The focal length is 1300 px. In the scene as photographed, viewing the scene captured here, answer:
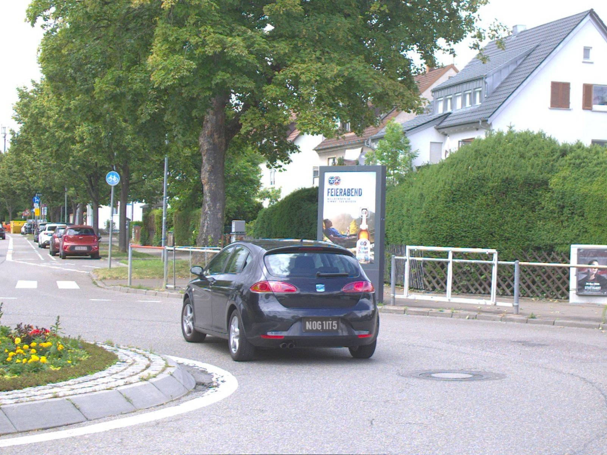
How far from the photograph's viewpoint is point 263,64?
103 feet

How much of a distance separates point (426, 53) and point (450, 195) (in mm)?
13947

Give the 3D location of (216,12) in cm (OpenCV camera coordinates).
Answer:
(-214, -525, 3185)

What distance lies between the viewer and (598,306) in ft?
81.0

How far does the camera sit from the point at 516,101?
6196 cm

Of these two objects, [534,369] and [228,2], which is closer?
[534,369]

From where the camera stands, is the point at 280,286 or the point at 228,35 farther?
the point at 228,35

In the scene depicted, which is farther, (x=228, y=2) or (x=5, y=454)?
(x=228, y=2)

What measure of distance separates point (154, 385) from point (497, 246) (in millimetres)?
15406

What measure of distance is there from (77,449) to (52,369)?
9.99 ft

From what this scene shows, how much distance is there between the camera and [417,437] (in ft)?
32.2

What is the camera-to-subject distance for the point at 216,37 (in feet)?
103

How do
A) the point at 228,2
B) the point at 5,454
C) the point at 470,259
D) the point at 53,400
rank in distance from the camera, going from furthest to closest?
1. the point at 228,2
2. the point at 470,259
3. the point at 53,400
4. the point at 5,454

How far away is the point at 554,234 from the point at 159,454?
58.7 feet

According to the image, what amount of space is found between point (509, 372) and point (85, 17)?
2153 centimetres

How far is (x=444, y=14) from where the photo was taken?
3712 centimetres

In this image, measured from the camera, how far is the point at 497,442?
975 cm

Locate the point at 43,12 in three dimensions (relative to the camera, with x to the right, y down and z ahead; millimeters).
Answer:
(-6728, -5533, 33518)

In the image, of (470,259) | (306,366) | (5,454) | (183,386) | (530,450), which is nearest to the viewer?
(5,454)

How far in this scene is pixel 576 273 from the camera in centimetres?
2548

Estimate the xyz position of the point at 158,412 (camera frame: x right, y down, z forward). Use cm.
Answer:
(-124, 157, 1108)

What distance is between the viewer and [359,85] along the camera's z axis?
3459cm

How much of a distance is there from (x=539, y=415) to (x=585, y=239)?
14476 millimetres
